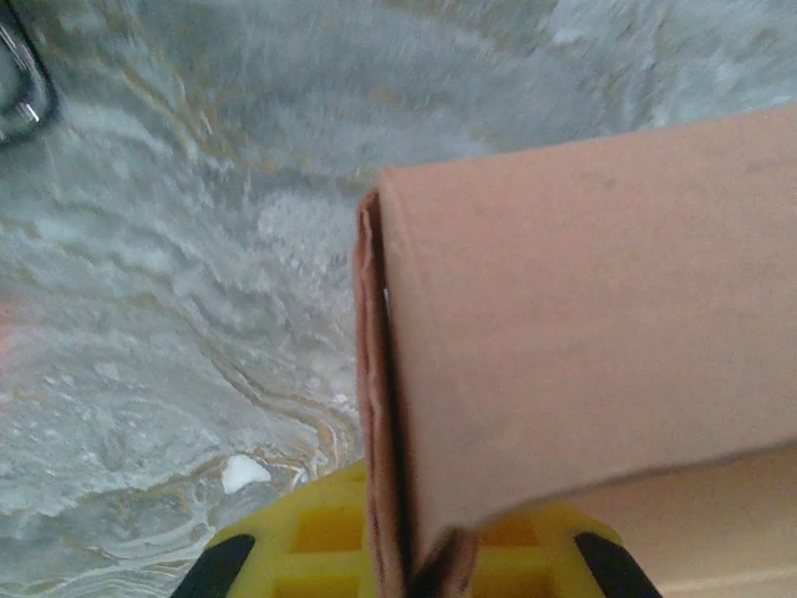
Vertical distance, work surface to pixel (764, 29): 0 mm.
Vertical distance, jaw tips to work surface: 148 mm.
